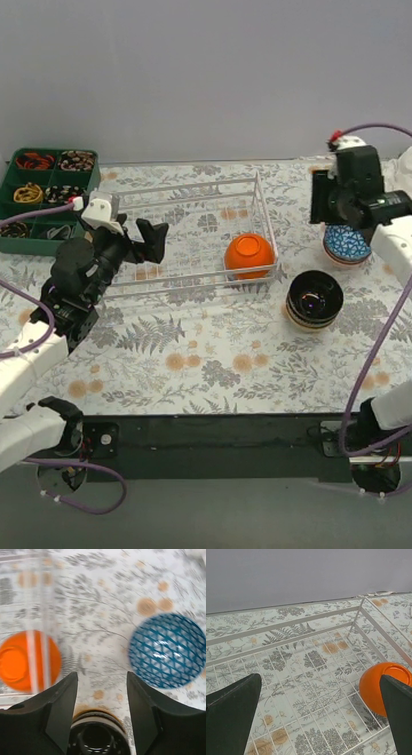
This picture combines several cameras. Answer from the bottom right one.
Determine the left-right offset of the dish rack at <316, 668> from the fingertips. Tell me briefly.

1.3 cm to the left.

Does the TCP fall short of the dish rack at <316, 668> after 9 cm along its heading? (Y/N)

Y

